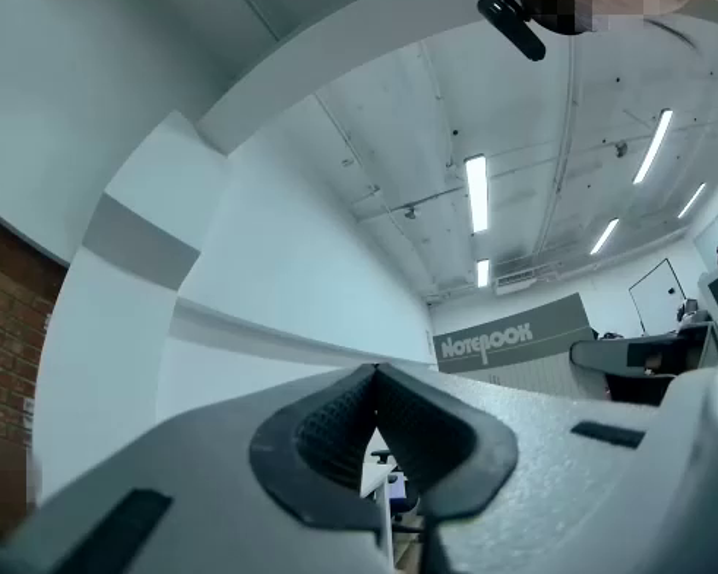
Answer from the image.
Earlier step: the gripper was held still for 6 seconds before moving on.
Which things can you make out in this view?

I can see dark gripper fingers, white walls, a ceiling with long lights, a grey sign with lettering, and some brick wall at the left.

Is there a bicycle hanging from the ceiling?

No, there isn't.

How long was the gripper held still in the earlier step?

It was held still for 6 seconds.

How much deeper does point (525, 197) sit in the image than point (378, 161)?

0.60 m

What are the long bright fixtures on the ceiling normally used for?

They are normally used to light up the room.

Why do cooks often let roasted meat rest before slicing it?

Resting helps the meat keep more of its juices when it is cut.

